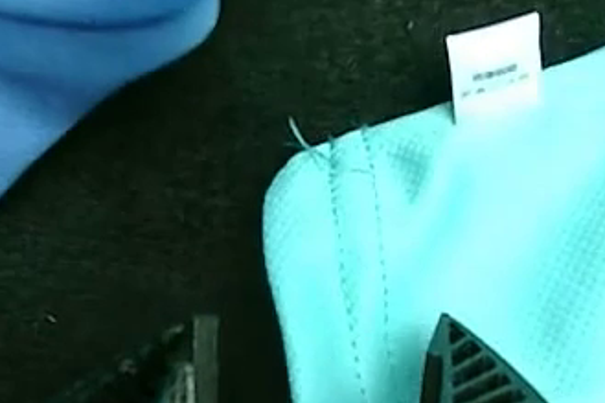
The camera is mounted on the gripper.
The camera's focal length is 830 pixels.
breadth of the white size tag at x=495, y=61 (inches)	0.7
